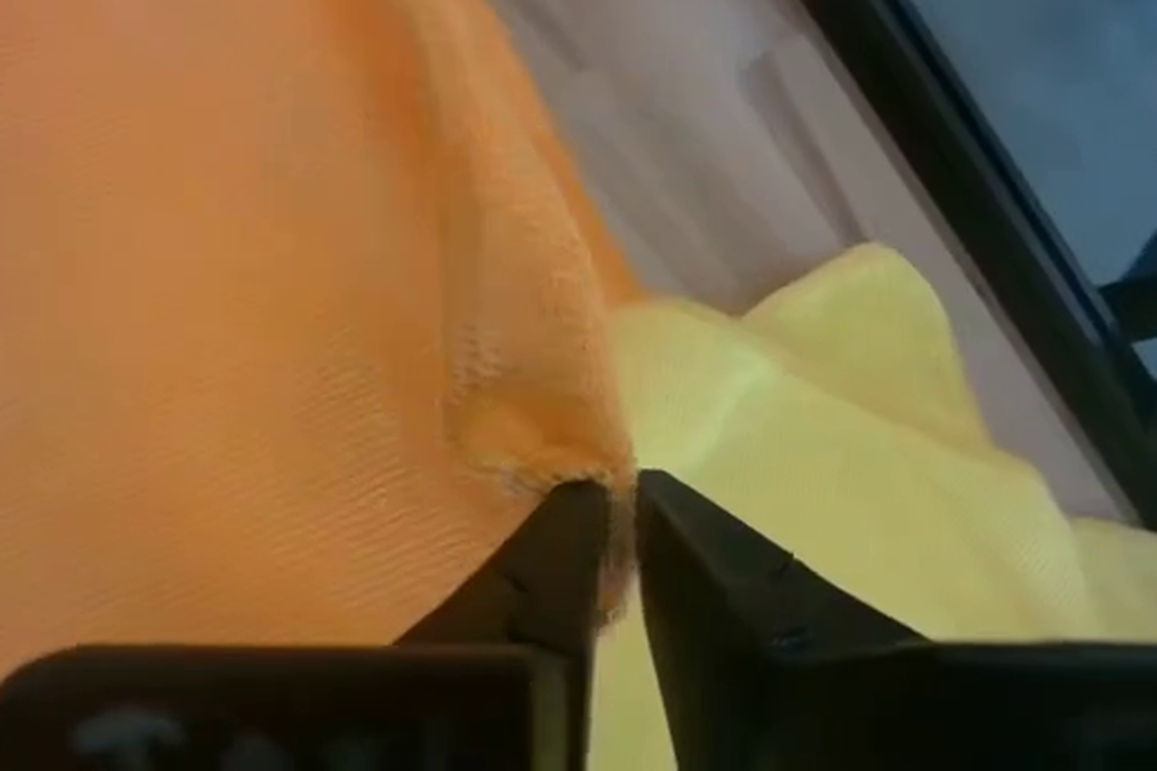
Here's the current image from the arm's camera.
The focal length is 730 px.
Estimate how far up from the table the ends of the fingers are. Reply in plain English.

I'd estimate 7.5 cm.

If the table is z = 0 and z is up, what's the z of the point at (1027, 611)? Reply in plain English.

It's 1.8 cm up.

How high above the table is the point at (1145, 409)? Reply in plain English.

Its height is 1.8 cm.

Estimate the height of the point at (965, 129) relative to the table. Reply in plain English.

It's 1.6 cm up.

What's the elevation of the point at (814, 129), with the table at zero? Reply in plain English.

It's 0.0 cm up.

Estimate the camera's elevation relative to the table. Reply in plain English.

The camera is at 17.4 cm.

